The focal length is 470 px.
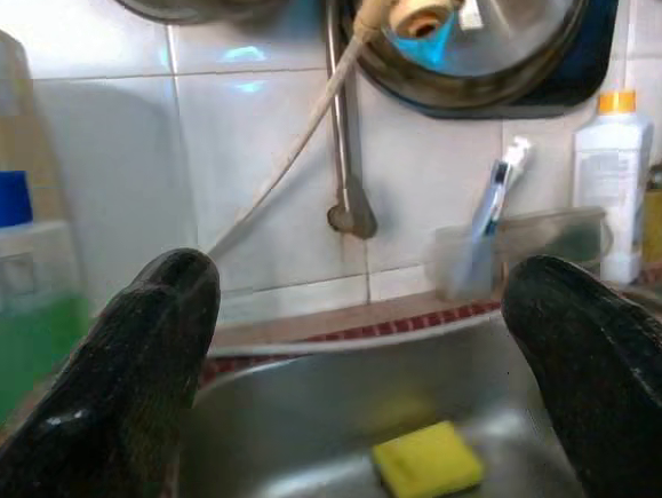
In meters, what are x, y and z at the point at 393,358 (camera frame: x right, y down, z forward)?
(0.066, 0.115, 0.483)

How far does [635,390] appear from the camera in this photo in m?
0.064

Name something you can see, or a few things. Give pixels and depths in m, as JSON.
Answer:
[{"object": "yellow sponge", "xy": [428, 465], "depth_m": 0.469}]

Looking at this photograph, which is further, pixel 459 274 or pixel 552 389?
pixel 459 274

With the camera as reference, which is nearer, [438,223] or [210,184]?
[210,184]

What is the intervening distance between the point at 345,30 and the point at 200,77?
0.153 metres

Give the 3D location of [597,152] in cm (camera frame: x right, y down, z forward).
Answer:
(31.2, -11.3, 53.4)

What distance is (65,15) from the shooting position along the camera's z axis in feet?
1.354

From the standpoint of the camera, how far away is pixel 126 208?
1.505 feet

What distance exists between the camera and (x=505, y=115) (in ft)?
1.827

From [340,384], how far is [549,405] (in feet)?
1.324

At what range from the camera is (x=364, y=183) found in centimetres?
53.0

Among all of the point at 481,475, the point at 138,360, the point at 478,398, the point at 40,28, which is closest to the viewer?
the point at 138,360

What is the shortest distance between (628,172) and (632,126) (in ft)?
0.168

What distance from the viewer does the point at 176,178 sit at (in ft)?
1.534

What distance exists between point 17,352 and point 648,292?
62.7 cm

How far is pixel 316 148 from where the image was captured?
502 mm

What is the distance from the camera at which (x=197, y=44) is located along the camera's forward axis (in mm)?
450
